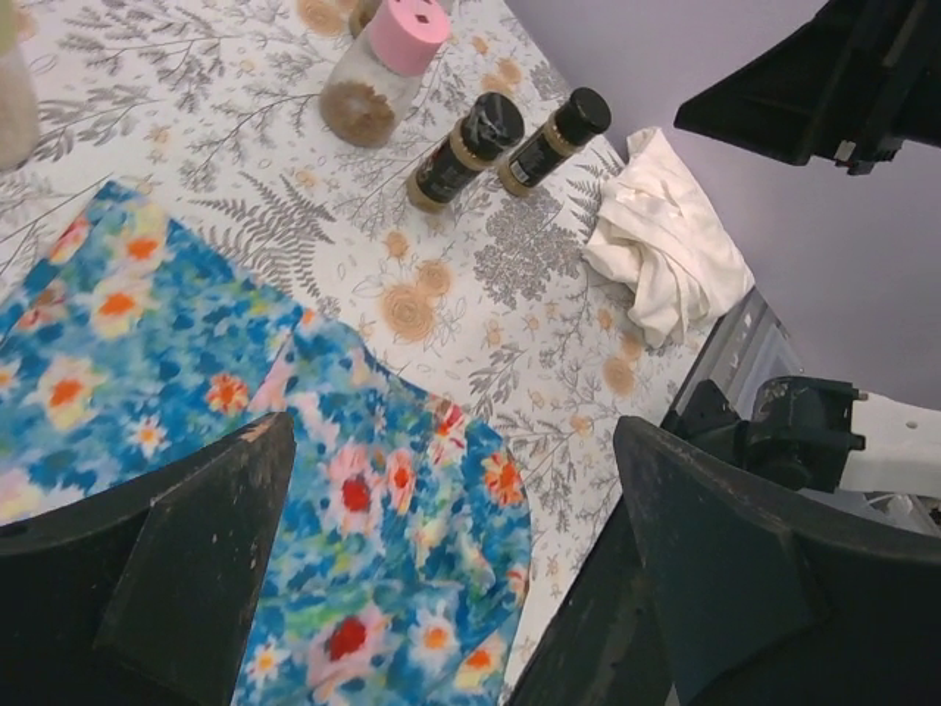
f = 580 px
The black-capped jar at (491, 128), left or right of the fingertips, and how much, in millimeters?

Right: 21 millimeters.

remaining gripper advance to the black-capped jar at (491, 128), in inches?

Approximately 11.1 inches.

